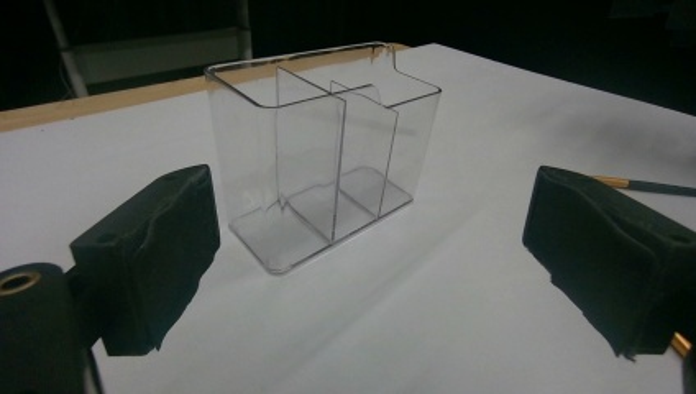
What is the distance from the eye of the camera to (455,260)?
0.741ft

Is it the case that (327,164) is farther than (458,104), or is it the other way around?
(458,104)

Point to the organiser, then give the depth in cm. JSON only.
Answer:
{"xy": [319, 156], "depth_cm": 17.4}

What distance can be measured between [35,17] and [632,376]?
5.999 feet

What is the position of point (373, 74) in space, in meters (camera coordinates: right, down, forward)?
(0.018, -0.086, 0.251)

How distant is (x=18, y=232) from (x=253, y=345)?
0.554ft

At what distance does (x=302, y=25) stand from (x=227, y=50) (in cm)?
88.9

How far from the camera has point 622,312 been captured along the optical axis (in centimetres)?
6.7

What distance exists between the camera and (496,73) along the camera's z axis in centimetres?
55.4

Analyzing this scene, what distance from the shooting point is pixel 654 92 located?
0.867 metres

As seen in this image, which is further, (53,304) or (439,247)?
(439,247)

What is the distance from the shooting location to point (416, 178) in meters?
0.254

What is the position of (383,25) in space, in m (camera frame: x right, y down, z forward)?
(0.148, -0.714, 1.476)

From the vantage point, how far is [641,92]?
0.883m

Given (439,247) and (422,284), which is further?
(439,247)

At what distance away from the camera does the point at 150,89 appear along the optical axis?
1.457 feet

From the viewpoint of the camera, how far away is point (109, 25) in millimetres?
1607

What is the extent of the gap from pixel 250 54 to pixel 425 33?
2.945ft
